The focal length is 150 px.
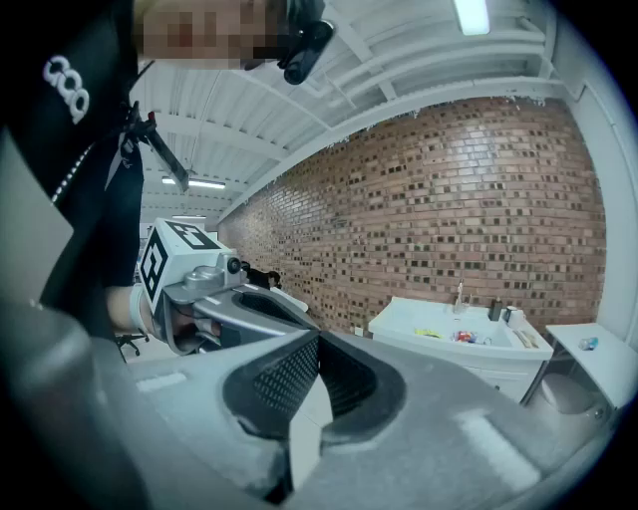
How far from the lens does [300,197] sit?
1.83 metres

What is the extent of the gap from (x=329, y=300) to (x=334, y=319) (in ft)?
0.72

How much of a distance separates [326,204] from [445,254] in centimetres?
119.9

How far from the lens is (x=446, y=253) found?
90.8 cm

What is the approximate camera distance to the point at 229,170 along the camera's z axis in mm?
2343

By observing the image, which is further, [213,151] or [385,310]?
[213,151]

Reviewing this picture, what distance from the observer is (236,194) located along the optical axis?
331.5 centimetres

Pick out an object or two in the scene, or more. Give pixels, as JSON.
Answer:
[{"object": "sink cabinet", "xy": [479, 363]}]

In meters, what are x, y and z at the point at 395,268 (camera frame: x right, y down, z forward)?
(0.621, 0.108, 1.169)

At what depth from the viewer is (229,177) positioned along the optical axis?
256.7 cm

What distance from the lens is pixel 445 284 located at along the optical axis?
917 millimetres

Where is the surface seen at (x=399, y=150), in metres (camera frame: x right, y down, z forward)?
(0.672, -0.889, 1.045)

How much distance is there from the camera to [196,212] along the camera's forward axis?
3.70m

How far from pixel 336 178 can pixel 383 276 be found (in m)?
1.08

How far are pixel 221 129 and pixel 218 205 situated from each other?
2830 mm

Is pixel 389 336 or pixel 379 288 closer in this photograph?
pixel 389 336

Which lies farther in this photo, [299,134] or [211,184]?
[211,184]

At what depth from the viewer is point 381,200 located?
3.948 ft
